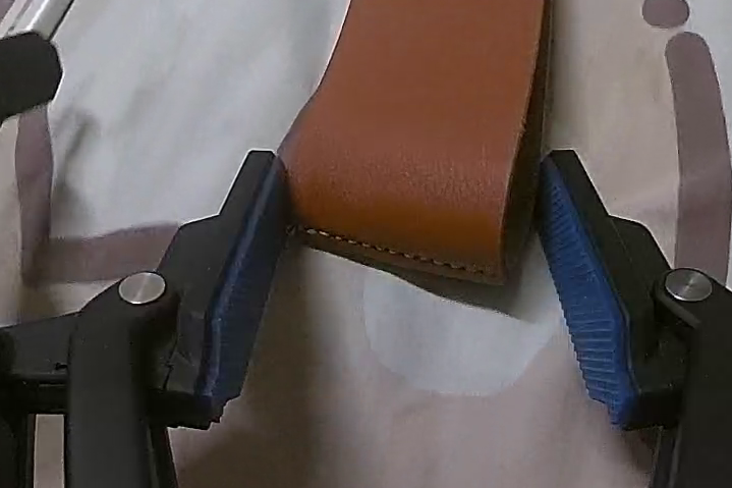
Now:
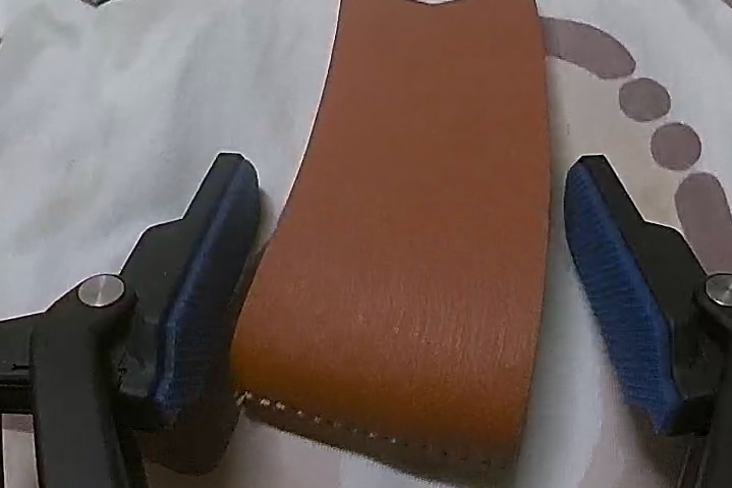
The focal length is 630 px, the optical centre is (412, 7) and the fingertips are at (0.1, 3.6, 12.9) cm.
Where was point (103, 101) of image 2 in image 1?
[176, 14]
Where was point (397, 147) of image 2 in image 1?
[412, 18]
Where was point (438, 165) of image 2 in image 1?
[445, 28]
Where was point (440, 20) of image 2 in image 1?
out of view
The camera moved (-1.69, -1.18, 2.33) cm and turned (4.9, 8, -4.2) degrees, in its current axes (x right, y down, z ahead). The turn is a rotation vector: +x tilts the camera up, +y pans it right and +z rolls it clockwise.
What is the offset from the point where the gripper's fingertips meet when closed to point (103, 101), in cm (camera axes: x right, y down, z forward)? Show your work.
In image 1: (176, 14)
Lens distortion: too large to triangulate
Depth by eye ≈ 13.3 cm
Right of the camera ≈ -7.2 cm
Down from the camera ≈ 2.2 cm
Offset = (right, down, depth) − fingertips = (-7.2, 2.2, 13.3) − (0.1, 3.6, 12.9) = (-7.3, -1.4, 0.4) cm
Is that point where the fingertips would close? no
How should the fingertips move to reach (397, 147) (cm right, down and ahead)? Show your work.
In image 1: (412, 18)
Lens distortion: small
Without the rotation = (412, 18) rotated by (-4.9, -8, 4.2) degrees = (320, 69)
Disparity in y = 69 − 147 = -78 px
Pixels from centre = 69 − 7 = 62 px
Depth = (focal length × move down − pixels from centre × move ahead) ÷ disparity = (630 × (-1.18) − 62 × 2.33) ÷ (-78) = (-743.4 − 144.46) ÷ (-78) = -887.86 ÷ (-78) = 11.4 cm
Right of the camera = (x − centre x) × depth ÷ focal length = (397 − 412) × 11.4 ÷ 630 = -0.3 cm
Down from the camera = (y − centre y) × depth ÷ focal length = (147 − 7) × 11.4 ÷ 630 = 2.5 cm
Offset = (right, down, depth) − fingertips = (-0.3, 2.5, 11.4) − (0.1, 3.6, 12.9) = (-0.4, -1.1, -1.5) cm
Is that point where the fingertips would close? maybe
